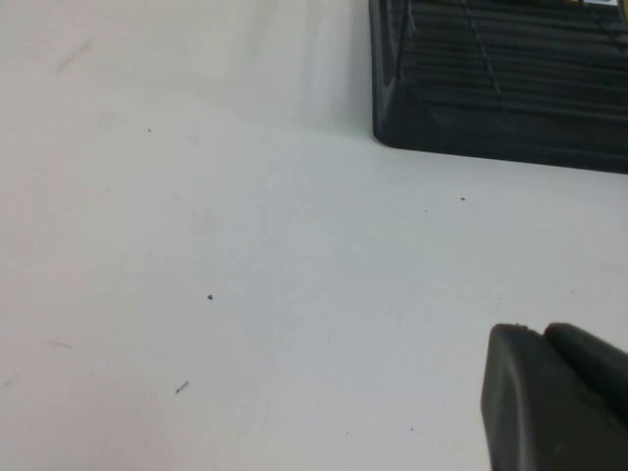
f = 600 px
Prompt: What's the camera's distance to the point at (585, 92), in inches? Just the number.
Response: 16.4

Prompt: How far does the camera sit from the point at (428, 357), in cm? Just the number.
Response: 27.9

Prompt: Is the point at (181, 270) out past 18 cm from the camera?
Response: Yes

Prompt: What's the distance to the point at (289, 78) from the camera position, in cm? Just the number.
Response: 45.4

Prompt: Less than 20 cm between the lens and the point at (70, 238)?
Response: No

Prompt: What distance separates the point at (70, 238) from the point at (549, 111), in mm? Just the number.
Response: 299

